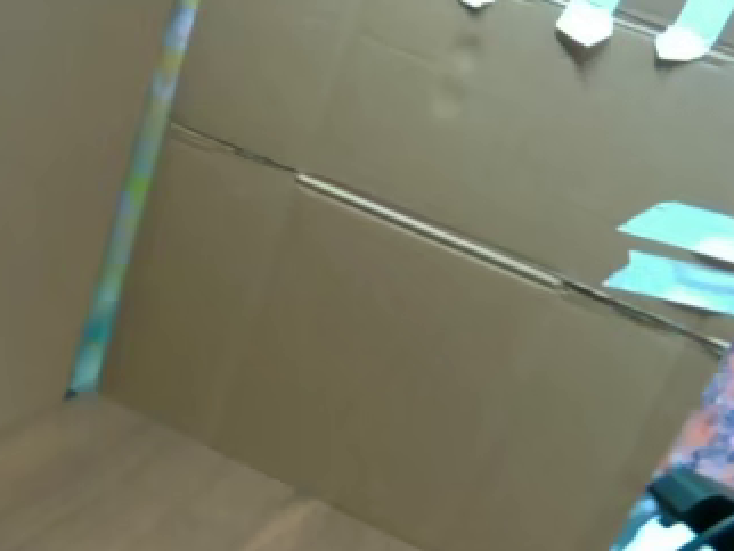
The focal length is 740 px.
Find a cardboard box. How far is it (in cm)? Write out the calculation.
Location: (379, 335)
Endpoints: (163, 166), (715, 355)
Span in the image = √((715 - 163)² + (355 - 166)²) = 583 px
Actual span ≈ 78.9 cm
Distance from the camera = focal length × actual span / span in the image = 740 × 78.9 / 583 = 100.1 cm
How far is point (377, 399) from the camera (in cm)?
107.0
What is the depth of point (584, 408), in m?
0.994
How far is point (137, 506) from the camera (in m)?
0.962
